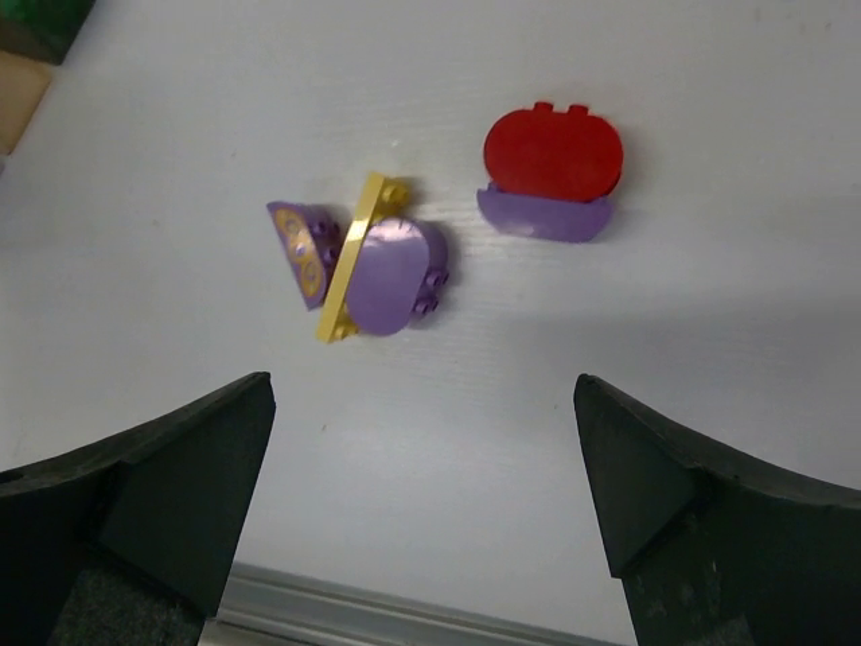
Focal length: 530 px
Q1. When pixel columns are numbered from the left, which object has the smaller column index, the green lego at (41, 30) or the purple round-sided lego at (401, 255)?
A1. The green lego

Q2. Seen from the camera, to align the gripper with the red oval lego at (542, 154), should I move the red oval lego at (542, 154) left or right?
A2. Left

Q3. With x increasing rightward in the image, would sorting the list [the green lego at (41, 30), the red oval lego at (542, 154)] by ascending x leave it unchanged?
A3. Yes

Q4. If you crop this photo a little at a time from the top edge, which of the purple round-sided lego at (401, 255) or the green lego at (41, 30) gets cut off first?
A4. The green lego

